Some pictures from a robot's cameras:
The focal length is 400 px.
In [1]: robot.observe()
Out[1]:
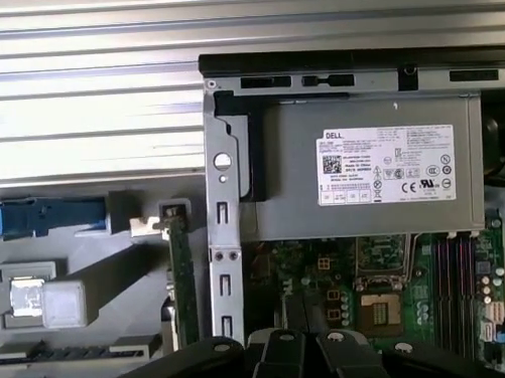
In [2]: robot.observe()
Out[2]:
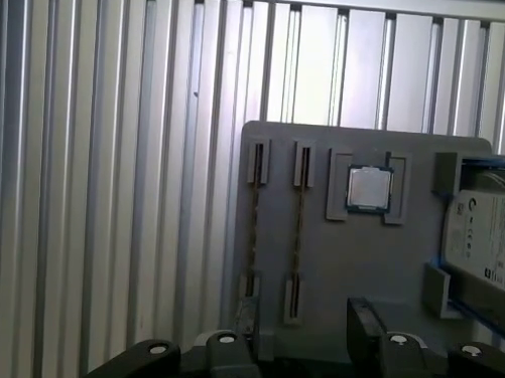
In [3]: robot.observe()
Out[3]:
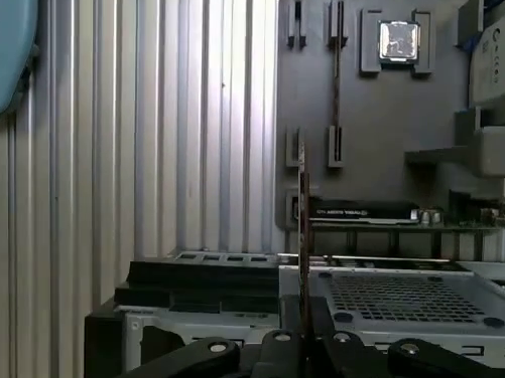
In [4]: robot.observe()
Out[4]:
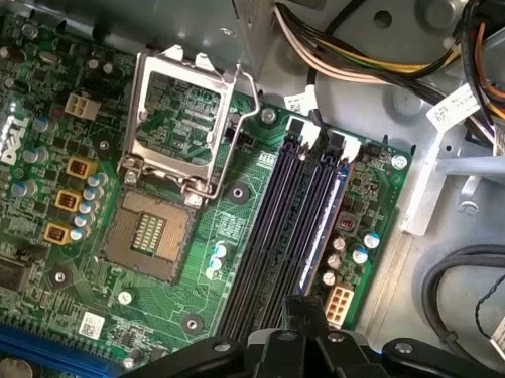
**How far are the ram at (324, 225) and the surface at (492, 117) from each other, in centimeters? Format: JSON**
{"result_cm": 9.2}

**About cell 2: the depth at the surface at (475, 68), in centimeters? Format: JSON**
{"result_cm": 31.7}

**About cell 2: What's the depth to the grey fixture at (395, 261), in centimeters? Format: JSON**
{"result_cm": 32.3}

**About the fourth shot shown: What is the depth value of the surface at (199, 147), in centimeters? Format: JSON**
{"result_cm": 20.9}

